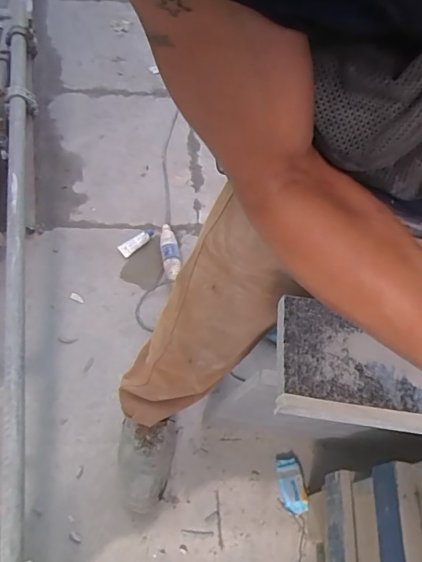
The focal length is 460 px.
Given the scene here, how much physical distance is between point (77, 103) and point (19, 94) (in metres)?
0.317

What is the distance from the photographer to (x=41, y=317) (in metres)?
1.129

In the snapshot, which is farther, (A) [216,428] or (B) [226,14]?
(A) [216,428]

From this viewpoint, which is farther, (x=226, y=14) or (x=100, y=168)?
(x=100, y=168)

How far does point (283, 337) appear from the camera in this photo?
393 mm

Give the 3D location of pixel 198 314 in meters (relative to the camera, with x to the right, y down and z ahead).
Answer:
(-0.018, 0.046, 0.633)

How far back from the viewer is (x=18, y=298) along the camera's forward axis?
0.997 m

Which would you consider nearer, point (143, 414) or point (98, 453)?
point (143, 414)

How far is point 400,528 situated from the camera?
2.060 feet

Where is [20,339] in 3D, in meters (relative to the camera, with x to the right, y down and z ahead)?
(-0.415, 0.127, 0.981)

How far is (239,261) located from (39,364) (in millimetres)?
736

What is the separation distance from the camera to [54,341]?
1.122 meters

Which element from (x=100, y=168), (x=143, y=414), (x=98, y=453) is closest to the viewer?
(x=143, y=414)

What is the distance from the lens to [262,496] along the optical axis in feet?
3.350

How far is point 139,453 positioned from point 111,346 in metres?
0.279

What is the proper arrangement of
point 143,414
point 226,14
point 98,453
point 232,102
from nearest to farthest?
point 226,14 → point 232,102 → point 143,414 → point 98,453

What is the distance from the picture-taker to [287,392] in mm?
367

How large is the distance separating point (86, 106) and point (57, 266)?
56.6cm

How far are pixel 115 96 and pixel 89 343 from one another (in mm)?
824

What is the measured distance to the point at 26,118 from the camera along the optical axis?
1134 mm

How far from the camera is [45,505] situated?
3.115 feet

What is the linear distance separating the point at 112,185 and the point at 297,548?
1021 millimetres

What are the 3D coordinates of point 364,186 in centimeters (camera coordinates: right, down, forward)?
(11.3, -7.0, 34.3)
